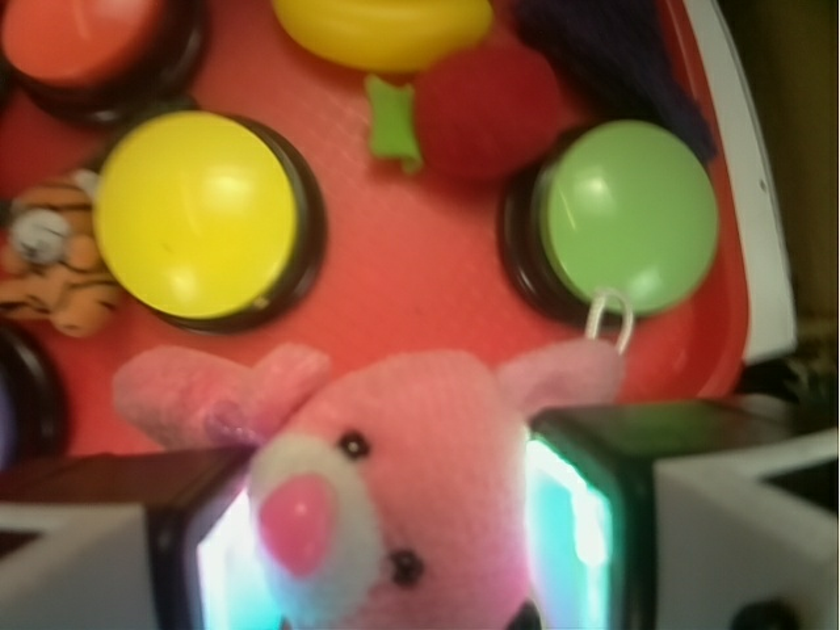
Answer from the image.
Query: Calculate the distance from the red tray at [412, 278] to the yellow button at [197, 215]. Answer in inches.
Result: 3.5
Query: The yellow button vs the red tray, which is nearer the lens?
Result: yellow button
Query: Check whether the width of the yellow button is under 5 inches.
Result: yes
